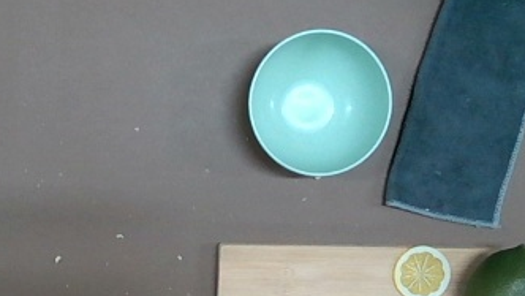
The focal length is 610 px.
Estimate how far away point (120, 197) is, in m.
0.613
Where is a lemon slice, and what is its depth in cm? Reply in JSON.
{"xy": [423, 274], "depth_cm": 62.2}
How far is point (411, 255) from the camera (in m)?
0.619
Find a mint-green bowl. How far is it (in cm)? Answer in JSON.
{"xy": [320, 97], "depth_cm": 60.1}
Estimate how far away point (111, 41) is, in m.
0.597
